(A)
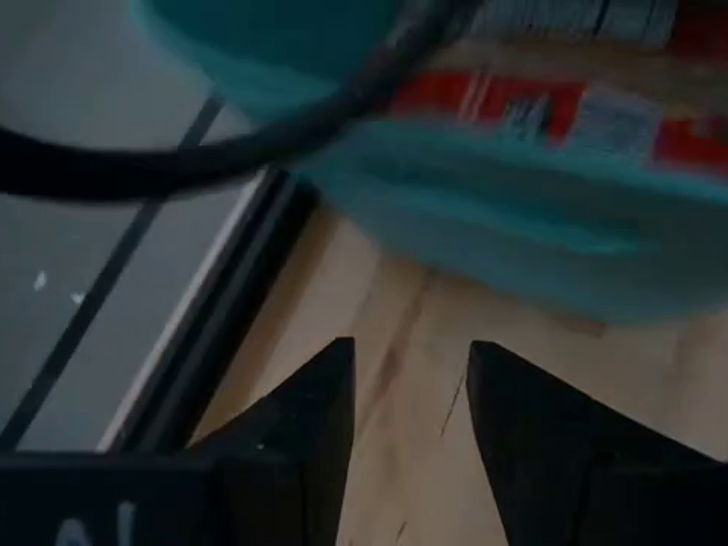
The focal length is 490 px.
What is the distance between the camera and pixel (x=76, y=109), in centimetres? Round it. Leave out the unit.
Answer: 169
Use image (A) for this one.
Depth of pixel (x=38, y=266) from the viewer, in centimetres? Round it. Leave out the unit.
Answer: 146
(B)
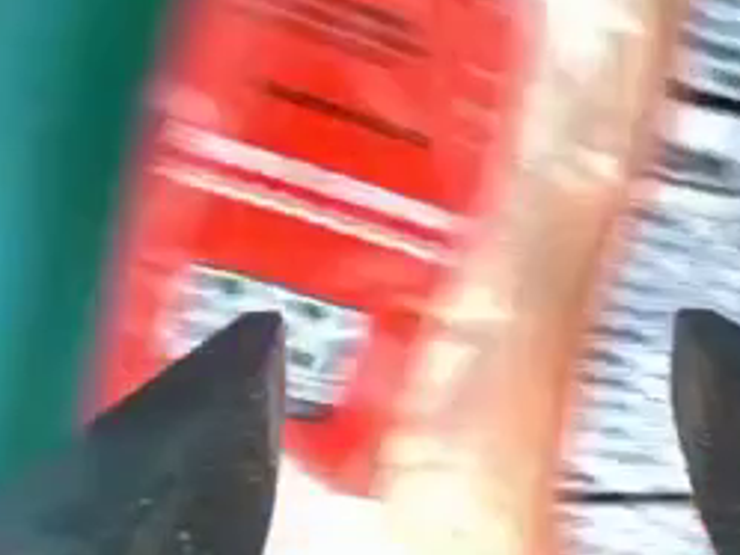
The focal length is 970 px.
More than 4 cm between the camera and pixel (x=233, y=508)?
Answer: yes
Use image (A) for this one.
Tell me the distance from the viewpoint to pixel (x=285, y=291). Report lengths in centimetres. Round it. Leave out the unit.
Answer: 22
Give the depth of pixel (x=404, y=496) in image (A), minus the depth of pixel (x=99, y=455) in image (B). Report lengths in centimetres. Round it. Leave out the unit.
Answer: 10
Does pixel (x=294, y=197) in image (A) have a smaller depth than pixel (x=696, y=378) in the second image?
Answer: no
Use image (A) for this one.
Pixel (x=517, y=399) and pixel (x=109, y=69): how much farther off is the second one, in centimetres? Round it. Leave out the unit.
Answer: 163
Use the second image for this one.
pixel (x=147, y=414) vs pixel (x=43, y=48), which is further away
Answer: pixel (x=43, y=48)
